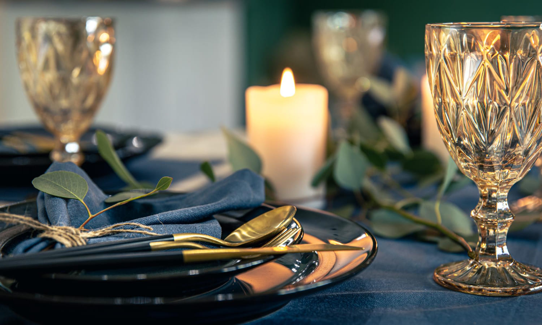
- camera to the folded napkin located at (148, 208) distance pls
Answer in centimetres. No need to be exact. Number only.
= 57
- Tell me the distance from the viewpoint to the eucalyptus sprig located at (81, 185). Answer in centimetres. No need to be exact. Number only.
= 53
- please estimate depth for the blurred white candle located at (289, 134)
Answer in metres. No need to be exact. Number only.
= 0.80
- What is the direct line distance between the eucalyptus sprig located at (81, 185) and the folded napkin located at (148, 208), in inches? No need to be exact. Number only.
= 2
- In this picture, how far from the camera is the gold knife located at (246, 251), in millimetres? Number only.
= 479
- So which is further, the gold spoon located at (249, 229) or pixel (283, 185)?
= pixel (283, 185)
